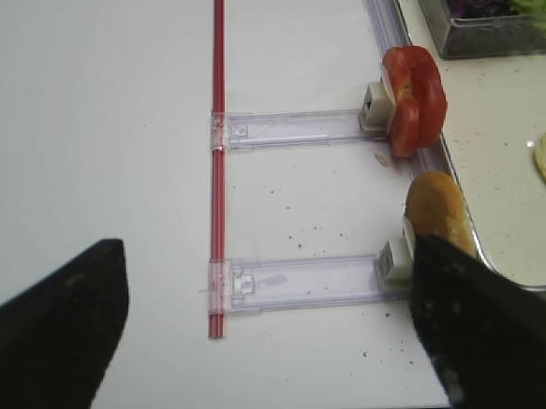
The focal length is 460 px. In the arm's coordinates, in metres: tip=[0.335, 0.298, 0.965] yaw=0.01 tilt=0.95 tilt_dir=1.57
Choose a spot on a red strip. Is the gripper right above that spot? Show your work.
Red strip: pixel (216, 319)
Going straight down, the gripper lands at: (264, 384)
Error right in the picture ≈ -0.033 m
Error up in the picture ≈ 0.040 m
Picture right, in the arm's axes = (cos(yaw), sin(yaw)) = (cos(0.01), sin(0.01)) = (1.000, 0.010)
Picture up, in the arm's axes = (-sin(yaw), cos(yaw)) = (-0.010, 1.000)
Move = error right × picture right + error up × picture up = -0.033 × (1.000, 0.010) + 0.040 × (-0.010, 1.000) = (-0.033, 0.040) m
Goal = tip + move = (0.335, 0.298) + (-0.033, 0.040) = (0.302, 0.338) m
Distance to move = √((-0.033)² + 0.040²) = 0.052 m
Lined up (within 0.02 m)? 0.052 ≥ 0.02, so no
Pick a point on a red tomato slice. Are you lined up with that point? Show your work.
Red tomato slice: pixel (404, 132)
Going straight down, the gripper lands at: (264, 384)
Error right in the picture ≈ 0.106 m
Error up in the picture ≈ 0.164 m
Picture right, in the arm's axes = (cos(yaw), sin(yaw)) = (cos(0.01), sin(0.01)) = (1.000, 0.010)
Picture up, in the arm's axes = (-sin(yaw), cos(yaw)) = (-0.010, 1.000)
Move = error right × picture right + error up × picture up = 0.106 × (1.000, 0.010) + 0.164 × (-0.010, 1.000) = (0.104, 0.165) m
Goal = tip + move = (0.335, 0.298) + (0.104, 0.165) = (0.439, 0.463) m
Distance to move = √(0.104² + 0.165²) = 0.195 m
Lined up (within 0.02 m)? 0.195 ≥ 0.02, so no
